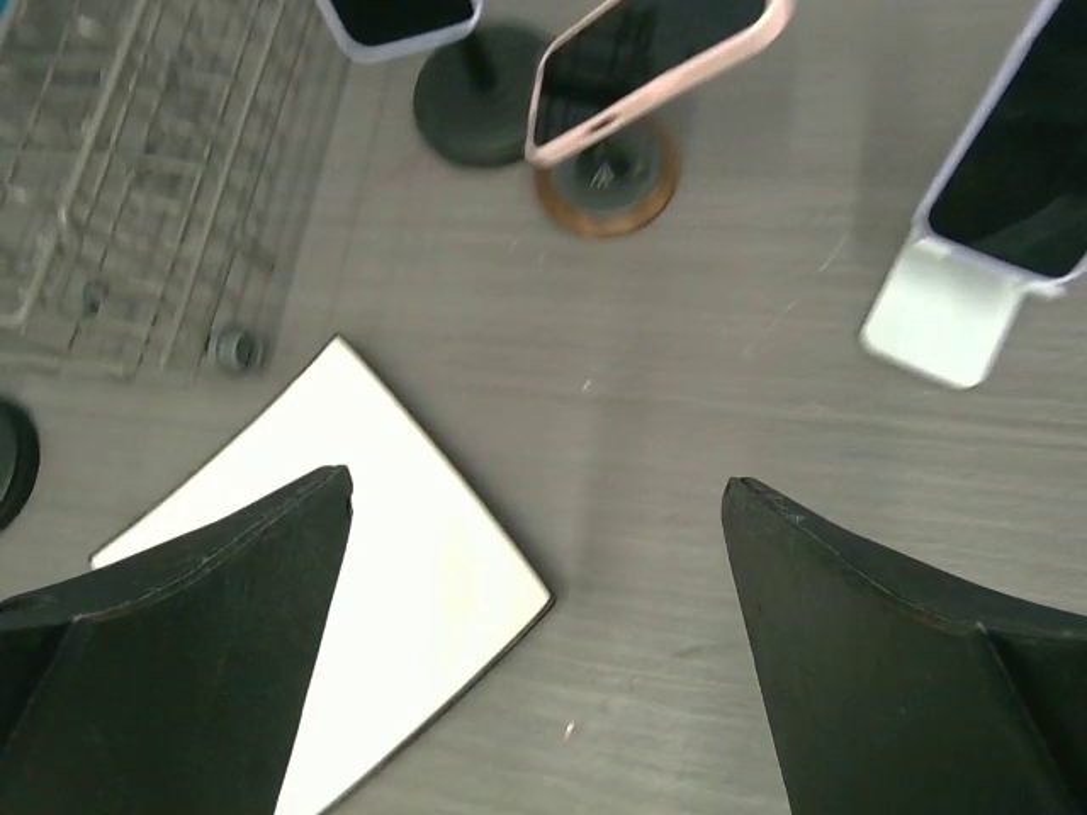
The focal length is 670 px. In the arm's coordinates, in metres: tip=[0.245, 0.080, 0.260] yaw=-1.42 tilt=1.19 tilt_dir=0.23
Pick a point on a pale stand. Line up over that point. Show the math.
Pale stand: pixel (943, 314)
Going straight down, the gripper lands at: (627, 567)
Gap right in the image ≈ 0.180 m
Gap up in the image ≈ 0.132 m
Image right, in the arm's axes = (cos(yaw), sin(yaw)) = (cos(-1.42), sin(-1.42)) = (0.150, -0.989)
Image up, in the arm's axes = (-sin(yaw), cos(yaw)) = (0.989, 0.150)
Move = gap right × image right + gap up × image up = 0.180 × (0.150, -0.989) + 0.132 × (0.989, 0.150) = (0.158, -0.158) m
Goal = tip + move = (0.245, 0.080) + (0.158, -0.158) = (0.403, -0.078) m
Length of the move = √(0.158² + (-0.158)²) = 0.223 m
Lined up already (within 0.02 m)? 0.223 ≥ 0.02, so no
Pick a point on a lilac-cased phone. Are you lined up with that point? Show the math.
Lilac-cased phone: pixel (1019, 160)
Going straight down, the gripper lands at: (627, 567)
Gap right in the image ≈ 0.185 m
Gap up in the image ≈ 0.161 m
Image right, in the arm's axes = (cos(yaw), sin(yaw)) = (cos(-1.42), sin(-1.42)) = (0.150, -0.989)
Image up, in the arm's axes = (-sin(yaw), cos(yaw)) = (0.989, 0.150)
Move = gap right × image right + gap up × image up = 0.185 × (0.150, -0.989) + 0.161 × (0.989, 0.150) = (0.187, -0.159) m
Goal = tip + move = (0.245, 0.080) + (0.187, -0.159) = (0.432, -0.079) m
Length of the move = √(0.187² + (-0.159)²) = 0.245 m
Lined up (within 0.02 m)? 0.245 ≥ 0.02, so no
